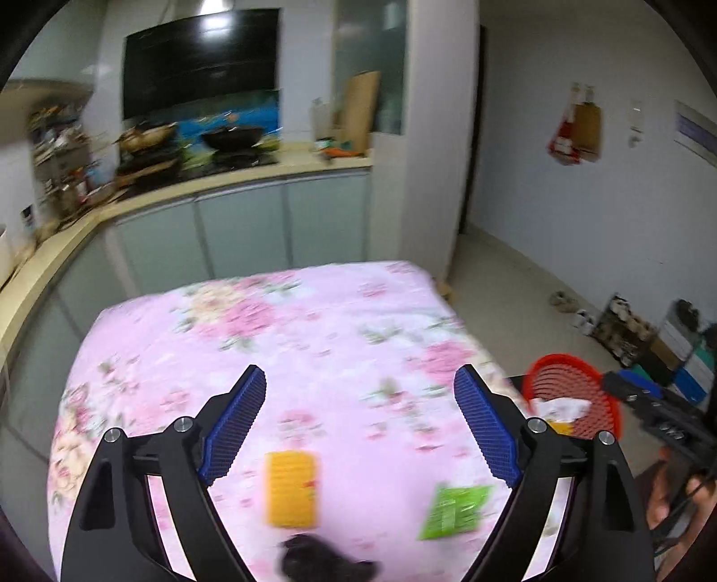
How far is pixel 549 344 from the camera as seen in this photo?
128.9 cm

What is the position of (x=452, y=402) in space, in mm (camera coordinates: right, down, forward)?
(113, 124, 297)

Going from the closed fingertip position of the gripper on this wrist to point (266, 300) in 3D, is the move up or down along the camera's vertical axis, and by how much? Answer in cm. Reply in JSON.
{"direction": "up", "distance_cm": 3.0}

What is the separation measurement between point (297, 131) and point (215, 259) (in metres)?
0.898

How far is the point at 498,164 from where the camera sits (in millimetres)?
1893

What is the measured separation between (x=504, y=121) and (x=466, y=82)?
4.277ft

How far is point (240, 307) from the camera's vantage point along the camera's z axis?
414 mm

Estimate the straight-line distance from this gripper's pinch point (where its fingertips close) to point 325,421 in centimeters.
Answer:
18.3

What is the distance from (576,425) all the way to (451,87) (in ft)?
3.614

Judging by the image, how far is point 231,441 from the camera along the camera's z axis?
0.073 metres

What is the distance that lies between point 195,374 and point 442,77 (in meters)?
1.122

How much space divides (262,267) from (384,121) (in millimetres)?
820

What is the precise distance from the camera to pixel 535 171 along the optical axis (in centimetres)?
161.1

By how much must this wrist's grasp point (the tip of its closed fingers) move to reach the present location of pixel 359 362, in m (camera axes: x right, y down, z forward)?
(0.003, 0.048, 0.216)

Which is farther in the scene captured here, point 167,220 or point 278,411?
point 167,220

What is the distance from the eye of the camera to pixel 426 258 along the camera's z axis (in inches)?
47.61

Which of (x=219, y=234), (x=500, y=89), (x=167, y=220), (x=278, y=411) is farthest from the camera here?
(x=500, y=89)

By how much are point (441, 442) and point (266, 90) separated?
1.565 metres

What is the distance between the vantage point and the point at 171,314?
38.3cm

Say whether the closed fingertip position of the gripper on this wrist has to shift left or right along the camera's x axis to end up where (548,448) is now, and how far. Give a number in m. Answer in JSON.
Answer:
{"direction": "right", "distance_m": 0.055}

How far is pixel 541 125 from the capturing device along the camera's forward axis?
1385mm

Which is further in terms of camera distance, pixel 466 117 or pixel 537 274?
pixel 537 274

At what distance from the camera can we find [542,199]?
1642 mm

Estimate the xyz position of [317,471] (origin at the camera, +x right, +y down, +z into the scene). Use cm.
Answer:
(-3.9, 16.8, 22.7)

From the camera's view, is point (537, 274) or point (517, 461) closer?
point (517, 461)

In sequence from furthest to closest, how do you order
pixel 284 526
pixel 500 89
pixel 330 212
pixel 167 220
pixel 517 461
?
1. pixel 500 89
2. pixel 330 212
3. pixel 167 220
4. pixel 284 526
5. pixel 517 461

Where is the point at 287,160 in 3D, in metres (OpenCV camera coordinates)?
(-0.307, -0.597, 1.071)
